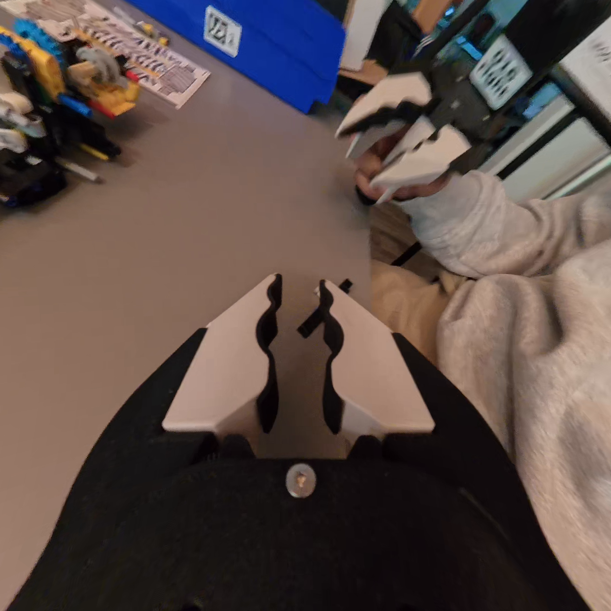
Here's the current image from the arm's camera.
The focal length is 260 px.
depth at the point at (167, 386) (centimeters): 7.4
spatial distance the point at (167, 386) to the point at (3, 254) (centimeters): 13.8
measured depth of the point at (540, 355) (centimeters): 18.8
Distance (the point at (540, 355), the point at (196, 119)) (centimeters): 36.8
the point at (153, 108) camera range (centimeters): 23.7
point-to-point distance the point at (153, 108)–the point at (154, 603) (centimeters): 32.4
